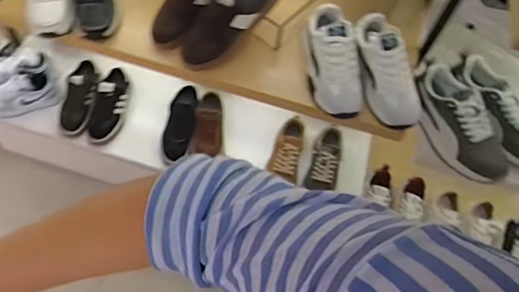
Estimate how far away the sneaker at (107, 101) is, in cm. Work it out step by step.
Edge pixels: (120, 68), (98, 144)
Actual size across the line of sight ≈ 24.9 cm
Size in pixels = √((120 - 98)² + (144 - 68)²) = 79 px
Focal length ≈ 460 px
Depth = focal length × actual size / size in pixels = 460 × 24.9 / 79 = 145.0 cm
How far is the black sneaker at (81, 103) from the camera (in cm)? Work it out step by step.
Edge pixels: (88, 59), (69, 136)
Actual size across the line of sight ≈ 25.1 cm
Size in pixels = √((88 - 69)² + (136 - 59)²) = 79 px
Depth = focal length × actual size / size in pixels = 460 × 25.1 / 79 = 146.2 cm
